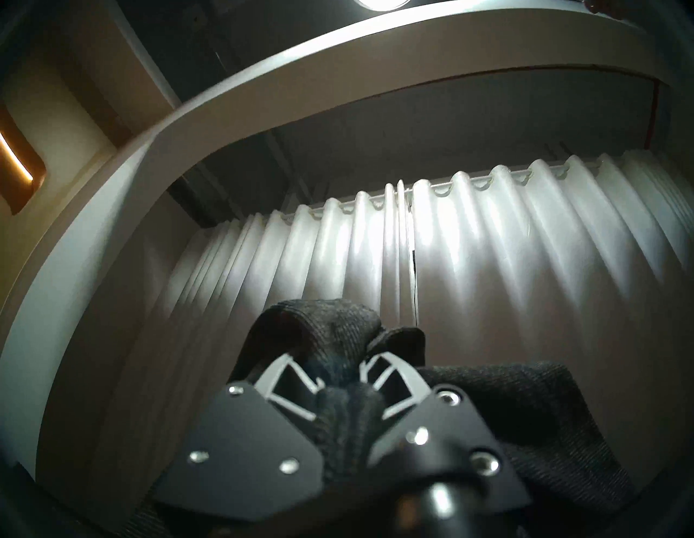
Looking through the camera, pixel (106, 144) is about 132cm away.
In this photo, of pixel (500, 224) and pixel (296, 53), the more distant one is pixel (500, 224).
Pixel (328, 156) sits 420cm from the camera.
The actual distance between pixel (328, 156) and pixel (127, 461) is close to 430cm.
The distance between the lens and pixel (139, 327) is 165cm.
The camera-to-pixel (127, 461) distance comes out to 105cm.
